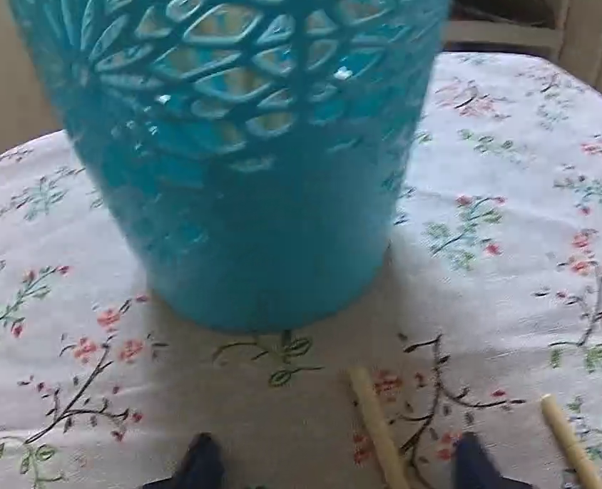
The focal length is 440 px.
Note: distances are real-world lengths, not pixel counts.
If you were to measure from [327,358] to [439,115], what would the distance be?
0.585 feet

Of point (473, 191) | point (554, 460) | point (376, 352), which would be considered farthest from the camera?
point (473, 191)

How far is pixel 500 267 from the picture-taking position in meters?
0.163

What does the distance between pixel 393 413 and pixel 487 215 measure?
10.5 cm

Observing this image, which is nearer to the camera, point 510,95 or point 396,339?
point 396,339

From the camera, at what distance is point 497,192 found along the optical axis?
7.72 inches

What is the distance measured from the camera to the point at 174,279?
5.30 inches

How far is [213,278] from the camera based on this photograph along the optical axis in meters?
0.127

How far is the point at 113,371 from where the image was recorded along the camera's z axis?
0.461ft

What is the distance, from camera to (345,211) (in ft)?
0.384

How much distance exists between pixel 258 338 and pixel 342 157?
7.4cm

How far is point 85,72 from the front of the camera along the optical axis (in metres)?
0.078

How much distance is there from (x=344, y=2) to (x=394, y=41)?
1.8 cm

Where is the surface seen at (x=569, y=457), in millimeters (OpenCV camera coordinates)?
(83, 62, 105)

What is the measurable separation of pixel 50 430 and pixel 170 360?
0.051 meters

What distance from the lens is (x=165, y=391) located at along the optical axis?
0.439ft

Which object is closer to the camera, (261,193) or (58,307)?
(261,193)

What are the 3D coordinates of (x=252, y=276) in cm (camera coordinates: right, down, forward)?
(-1.4, 0.9, 12.5)

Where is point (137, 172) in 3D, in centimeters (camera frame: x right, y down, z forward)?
(-3.8, -1.8, 9.8)

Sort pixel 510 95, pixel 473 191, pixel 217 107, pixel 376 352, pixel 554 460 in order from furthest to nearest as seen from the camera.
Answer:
pixel 510 95 → pixel 473 191 → pixel 376 352 → pixel 554 460 → pixel 217 107

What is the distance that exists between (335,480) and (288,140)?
90 mm

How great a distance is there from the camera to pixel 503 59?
0.314 meters

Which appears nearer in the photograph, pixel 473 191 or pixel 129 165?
pixel 129 165
